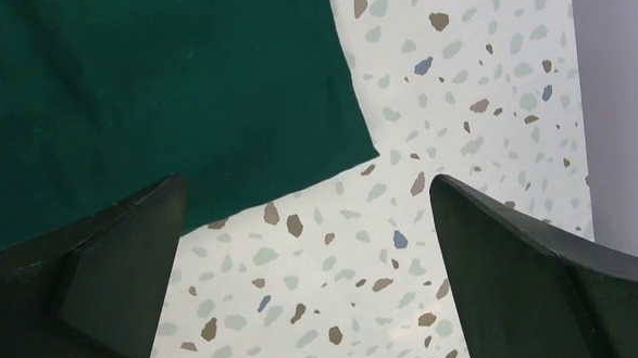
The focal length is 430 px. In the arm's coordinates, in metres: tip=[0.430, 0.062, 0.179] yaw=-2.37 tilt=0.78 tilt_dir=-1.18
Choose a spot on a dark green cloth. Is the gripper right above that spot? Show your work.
Dark green cloth: at (145, 27)
Spot straight below the gripper: (230, 123)
Gap right in the picture ~ -0.052 m
Gap up in the picture ~ 0.064 m
Picture right, in the arm's axes = (cos(yaw), sin(yaw)) = (cos(-2.37), sin(-2.37)) = (-0.717, -0.697)
Picture up, in the arm's axes = (-sin(yaw), cos(yaw)) = (0.697, -0.717)
Move = gap right * picture right + gap up * picture up = -0.052 * (-0.717, -0.697) + 0.064 * (0.697, -0.717) = (0.082, -0.010) m
Goal = tip + move = (0.430, 0.062) + (0.082, -0.010) = (0.512, 0.052) m
Distance to move = sqrt(0.082**2 + (-0.010)**2) = 0.083 m
Lined up (within 0.02 m)? 0.083 >= 0.02, so no
